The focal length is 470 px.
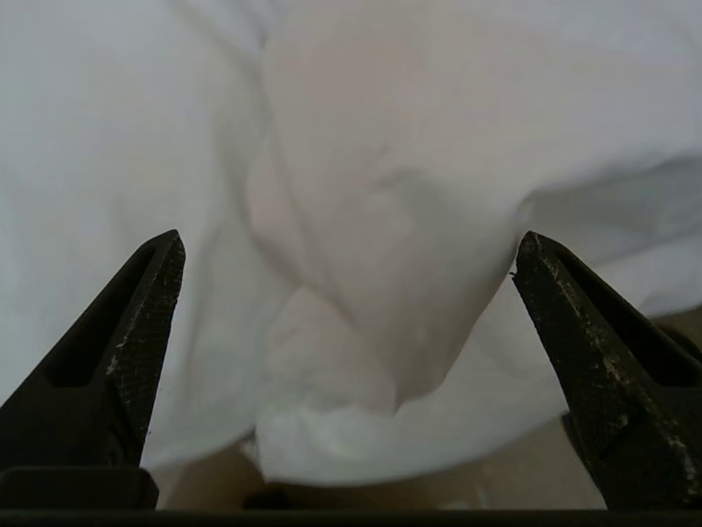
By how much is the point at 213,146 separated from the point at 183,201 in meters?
0.03

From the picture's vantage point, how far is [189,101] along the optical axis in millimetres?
232

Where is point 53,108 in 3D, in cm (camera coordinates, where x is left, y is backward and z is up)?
(15.1, -22.7, 7.8)

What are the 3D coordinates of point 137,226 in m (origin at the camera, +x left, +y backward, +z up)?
(0.107, -0.229, 0.019)

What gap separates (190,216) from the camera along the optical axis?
0.23m

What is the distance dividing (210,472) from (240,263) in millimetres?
196

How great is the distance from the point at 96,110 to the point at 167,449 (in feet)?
0.65

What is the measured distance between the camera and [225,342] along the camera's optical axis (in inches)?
10.07

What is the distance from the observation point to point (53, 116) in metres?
0.23

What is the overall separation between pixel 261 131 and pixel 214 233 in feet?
0.19

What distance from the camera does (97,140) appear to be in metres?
0.23

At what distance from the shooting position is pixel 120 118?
228 millimetres

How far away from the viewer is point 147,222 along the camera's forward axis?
0.753 feet

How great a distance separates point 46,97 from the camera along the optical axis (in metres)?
0.23

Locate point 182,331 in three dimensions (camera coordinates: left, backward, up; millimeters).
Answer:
(88, -239, -36)

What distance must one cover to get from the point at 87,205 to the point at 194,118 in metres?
0.07

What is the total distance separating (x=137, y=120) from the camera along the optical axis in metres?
0.23

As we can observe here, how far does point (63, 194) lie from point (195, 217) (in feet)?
0.22
